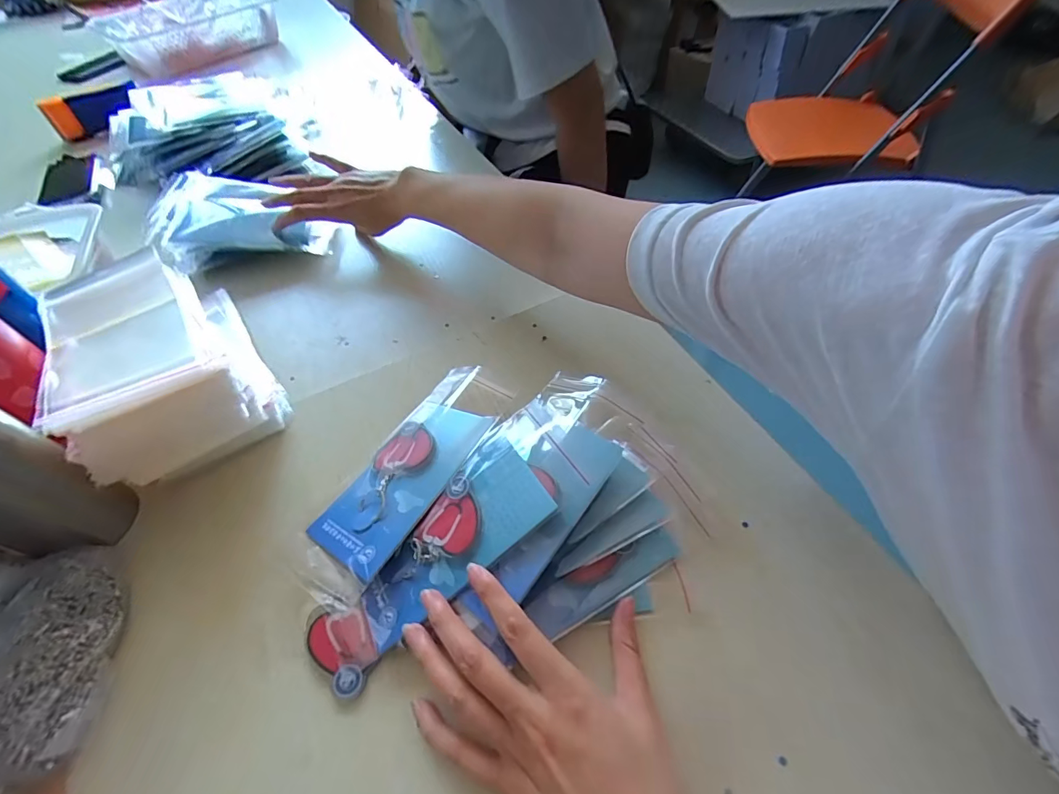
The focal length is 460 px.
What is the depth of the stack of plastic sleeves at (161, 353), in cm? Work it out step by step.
Edge pixels: (33, 424), (247, 328)
True span: about 19.4 cm
Span in pixels = sqrt((247 - 33)^2 + (424 - 328)^2) = 235 px
Distance from the camera = focal length * true span / span in pixels = 460 * 19.4 / 235 = 38.0 cm
